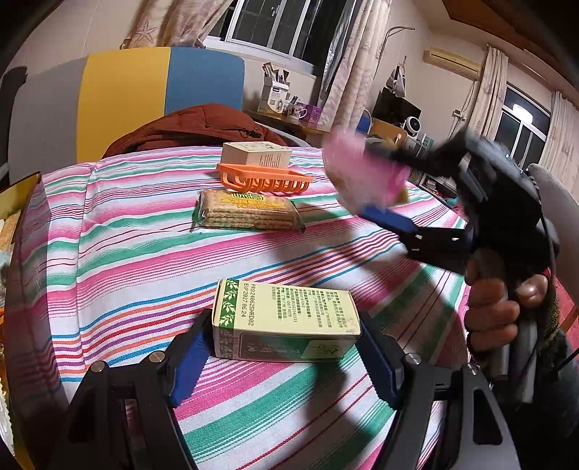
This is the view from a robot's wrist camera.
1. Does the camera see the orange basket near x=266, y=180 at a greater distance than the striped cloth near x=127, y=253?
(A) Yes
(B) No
A
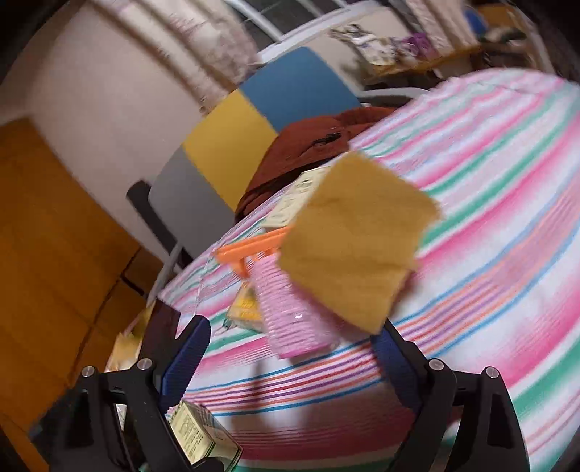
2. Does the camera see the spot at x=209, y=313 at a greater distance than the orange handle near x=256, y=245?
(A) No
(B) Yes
B
